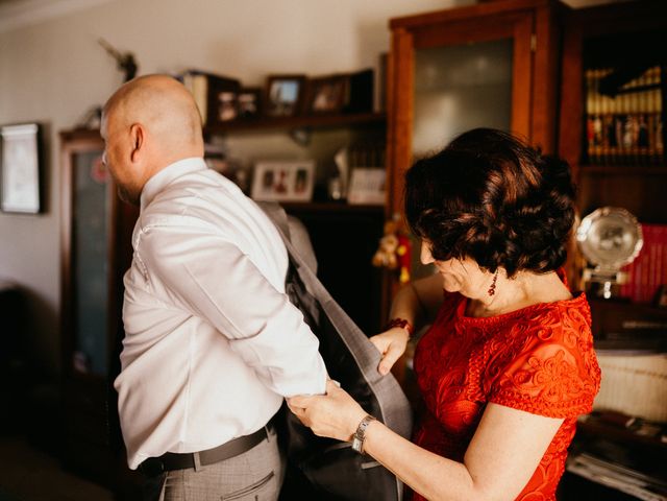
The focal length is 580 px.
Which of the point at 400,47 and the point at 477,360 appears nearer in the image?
the point at 477,360

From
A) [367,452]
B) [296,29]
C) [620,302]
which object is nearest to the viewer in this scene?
[367,452]

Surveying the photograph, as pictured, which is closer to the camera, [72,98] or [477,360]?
[477,360]

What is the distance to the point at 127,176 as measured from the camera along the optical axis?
148 cm

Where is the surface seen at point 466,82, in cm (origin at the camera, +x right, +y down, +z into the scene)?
(52, -65, 226)

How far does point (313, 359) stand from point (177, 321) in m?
0.35

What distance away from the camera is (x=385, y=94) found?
2.88m

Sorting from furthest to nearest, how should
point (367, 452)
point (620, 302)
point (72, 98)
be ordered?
point (72, 98), point (620, 302), point (367, 452)

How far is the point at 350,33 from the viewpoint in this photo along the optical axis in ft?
9.92

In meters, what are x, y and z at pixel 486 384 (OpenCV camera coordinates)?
(0.31, 0.27, 1.17)

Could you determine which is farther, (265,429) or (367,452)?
(265,429)

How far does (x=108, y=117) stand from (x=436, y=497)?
117 centimetres

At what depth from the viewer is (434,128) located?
234cm

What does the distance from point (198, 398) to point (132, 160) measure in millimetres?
608

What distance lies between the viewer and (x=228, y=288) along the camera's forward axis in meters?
1.12

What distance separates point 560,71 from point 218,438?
5.56 ft

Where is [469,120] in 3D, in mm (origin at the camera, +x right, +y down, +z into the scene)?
(529, -504, 2252)

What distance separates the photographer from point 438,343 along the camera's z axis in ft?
4.60

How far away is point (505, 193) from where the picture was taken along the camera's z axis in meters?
1.14

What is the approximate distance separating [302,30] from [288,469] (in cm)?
243

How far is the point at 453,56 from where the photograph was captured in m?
2.25

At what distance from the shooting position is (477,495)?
1059 millimetres

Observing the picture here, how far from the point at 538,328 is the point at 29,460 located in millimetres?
4008
